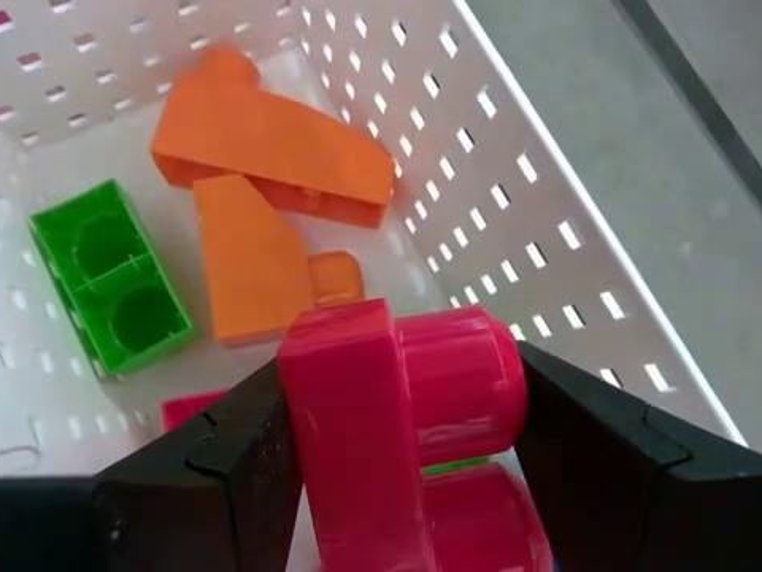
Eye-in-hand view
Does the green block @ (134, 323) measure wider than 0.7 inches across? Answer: Yes.
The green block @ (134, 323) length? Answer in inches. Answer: Measured along its longest side, the green block @ (134, 323) is about 2.6 inches.
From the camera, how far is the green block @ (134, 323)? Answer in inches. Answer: The green block @ (134, 323) sits 7.5 inches from the camera.
